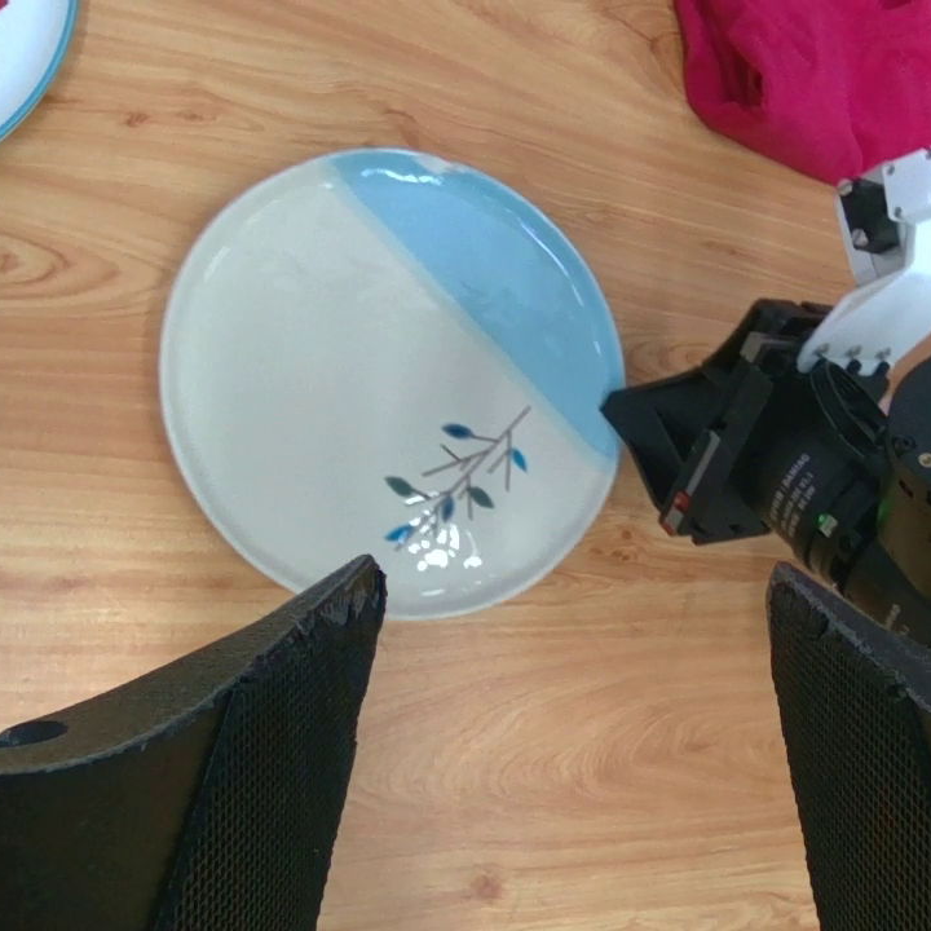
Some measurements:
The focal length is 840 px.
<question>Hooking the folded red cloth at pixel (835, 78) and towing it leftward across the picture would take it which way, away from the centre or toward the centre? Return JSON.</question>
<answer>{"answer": "toward the centre"}</answer>
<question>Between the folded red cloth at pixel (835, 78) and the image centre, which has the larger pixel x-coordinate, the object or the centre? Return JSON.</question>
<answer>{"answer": "the object"}</answer>
